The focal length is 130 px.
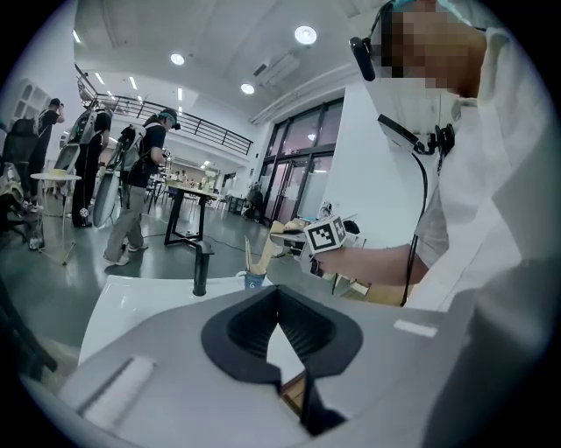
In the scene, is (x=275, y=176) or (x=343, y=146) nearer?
(x=343, y=146)

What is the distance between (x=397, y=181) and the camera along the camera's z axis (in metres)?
1.686

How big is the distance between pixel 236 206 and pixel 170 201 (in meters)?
2.735

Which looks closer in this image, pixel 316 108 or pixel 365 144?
pixel 365 144

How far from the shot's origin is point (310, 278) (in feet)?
5.711

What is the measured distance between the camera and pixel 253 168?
5548mm

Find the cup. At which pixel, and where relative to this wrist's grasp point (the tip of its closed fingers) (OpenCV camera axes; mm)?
[255,281], offset (-86, 164, 344)

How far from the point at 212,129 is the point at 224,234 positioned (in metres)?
5.388

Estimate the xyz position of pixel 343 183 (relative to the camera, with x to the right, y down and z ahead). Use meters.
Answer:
(1.344, -0.783, 2.468)

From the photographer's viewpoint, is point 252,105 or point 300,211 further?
point 252,105

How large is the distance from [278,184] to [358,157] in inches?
112.79

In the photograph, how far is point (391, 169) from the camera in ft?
5.775

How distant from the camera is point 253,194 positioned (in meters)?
4.672

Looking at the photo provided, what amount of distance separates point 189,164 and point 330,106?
7.490 meters

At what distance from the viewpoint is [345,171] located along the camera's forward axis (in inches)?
95.89

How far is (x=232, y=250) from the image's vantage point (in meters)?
1.973

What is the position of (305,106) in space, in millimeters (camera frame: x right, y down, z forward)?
(1029, -4177, 3819)

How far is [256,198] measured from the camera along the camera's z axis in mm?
4642
